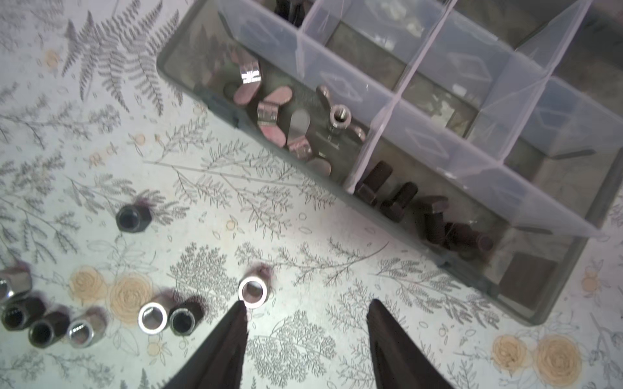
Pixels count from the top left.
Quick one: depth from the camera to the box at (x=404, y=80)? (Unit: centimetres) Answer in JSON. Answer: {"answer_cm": 13.8}
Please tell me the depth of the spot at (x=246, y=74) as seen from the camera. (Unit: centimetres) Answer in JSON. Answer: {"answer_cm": 17.7}
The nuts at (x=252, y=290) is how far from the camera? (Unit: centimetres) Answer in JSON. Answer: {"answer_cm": 18.5}
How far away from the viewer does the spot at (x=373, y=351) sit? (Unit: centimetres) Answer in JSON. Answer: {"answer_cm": 8.8}
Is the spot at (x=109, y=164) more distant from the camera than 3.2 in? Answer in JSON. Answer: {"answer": true}
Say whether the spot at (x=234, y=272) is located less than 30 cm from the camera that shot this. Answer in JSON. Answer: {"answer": true}
